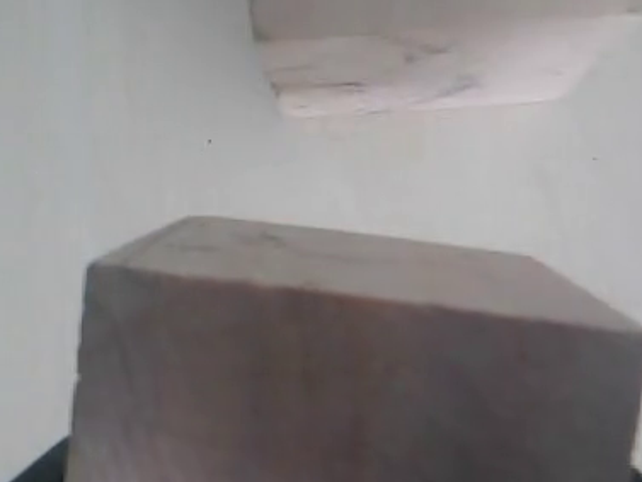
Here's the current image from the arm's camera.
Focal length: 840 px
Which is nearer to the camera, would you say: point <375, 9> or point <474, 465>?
point <474, 465>

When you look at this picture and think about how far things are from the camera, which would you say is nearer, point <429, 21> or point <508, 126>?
point <429, 21>

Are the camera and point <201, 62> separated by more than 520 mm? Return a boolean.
false

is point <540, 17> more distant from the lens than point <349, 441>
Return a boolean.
true

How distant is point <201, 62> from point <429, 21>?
99 mm

